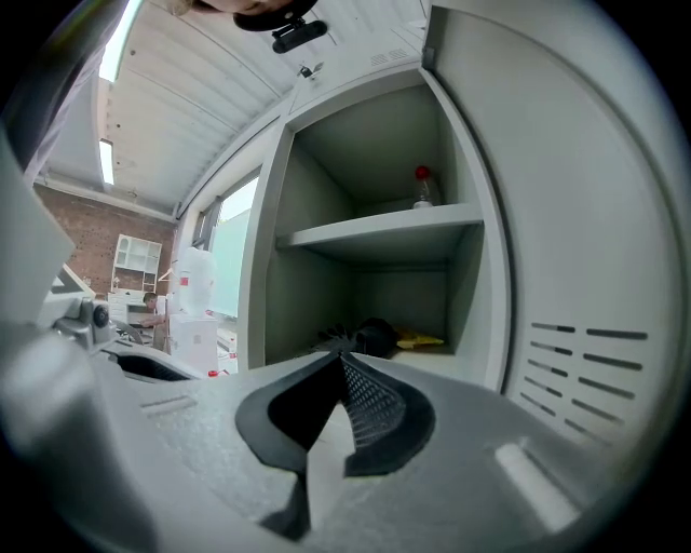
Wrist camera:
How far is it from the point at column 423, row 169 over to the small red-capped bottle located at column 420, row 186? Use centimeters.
My estimate is 4.8 centimeters.

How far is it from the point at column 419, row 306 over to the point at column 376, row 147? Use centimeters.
My estimate is 43.3 centimeters.

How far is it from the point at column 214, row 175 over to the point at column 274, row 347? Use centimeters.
My estimate is 274.0 centimeters.

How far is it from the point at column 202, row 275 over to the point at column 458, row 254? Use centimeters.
My estimate is 136.4 centimeters.

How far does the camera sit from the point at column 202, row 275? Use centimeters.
92.2 centimeters.

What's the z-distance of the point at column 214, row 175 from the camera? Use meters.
Looks like 1.743 meters.

